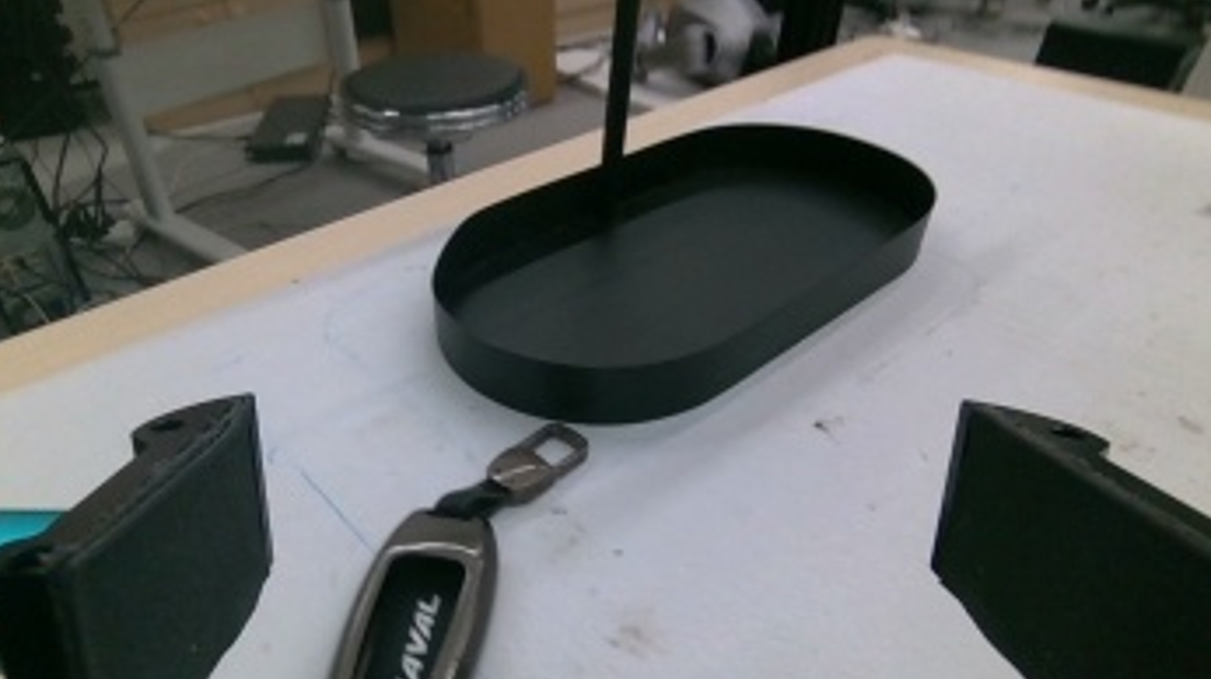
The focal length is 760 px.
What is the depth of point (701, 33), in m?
2.478
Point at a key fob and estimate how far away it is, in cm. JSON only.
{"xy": [418, 614], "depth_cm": 22.1}
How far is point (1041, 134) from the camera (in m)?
0.535
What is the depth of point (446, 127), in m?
1.238
